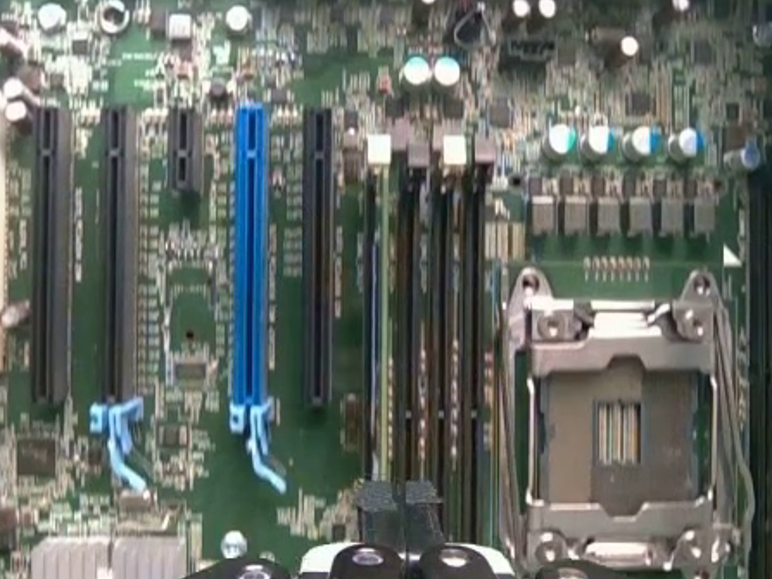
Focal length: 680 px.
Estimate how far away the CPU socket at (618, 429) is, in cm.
22.6
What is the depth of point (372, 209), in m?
0.22
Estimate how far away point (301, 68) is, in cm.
21.9
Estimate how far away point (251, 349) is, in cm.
20.8
